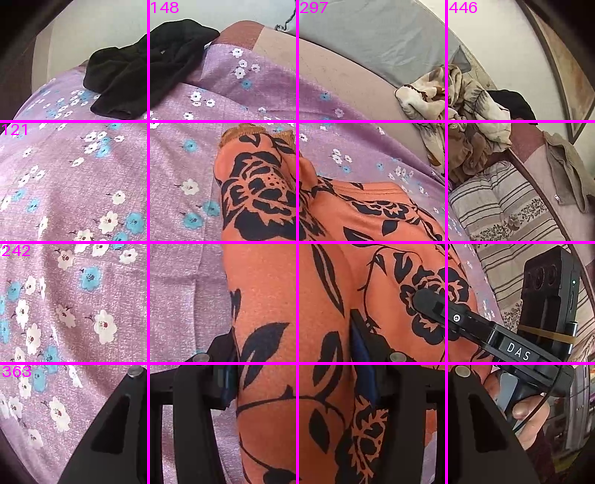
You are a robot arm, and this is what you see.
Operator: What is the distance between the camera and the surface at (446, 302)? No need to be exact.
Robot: 14 centimeters
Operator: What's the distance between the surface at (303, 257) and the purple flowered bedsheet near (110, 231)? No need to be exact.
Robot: 20 centimeters
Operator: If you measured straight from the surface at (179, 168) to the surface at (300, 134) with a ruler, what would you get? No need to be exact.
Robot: 25 centimeters
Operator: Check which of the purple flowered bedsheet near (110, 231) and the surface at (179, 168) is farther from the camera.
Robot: the surface at (179, 168)
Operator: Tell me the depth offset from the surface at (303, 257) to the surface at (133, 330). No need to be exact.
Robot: 4 centimeters
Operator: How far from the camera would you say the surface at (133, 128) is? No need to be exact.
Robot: 25 centimeters
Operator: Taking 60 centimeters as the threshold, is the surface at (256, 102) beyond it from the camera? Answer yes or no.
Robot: no
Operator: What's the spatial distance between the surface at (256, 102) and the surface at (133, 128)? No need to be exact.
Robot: 27 centimeters
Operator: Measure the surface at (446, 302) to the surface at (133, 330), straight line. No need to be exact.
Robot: 24 centimeters
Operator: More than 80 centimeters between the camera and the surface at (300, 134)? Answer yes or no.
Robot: no
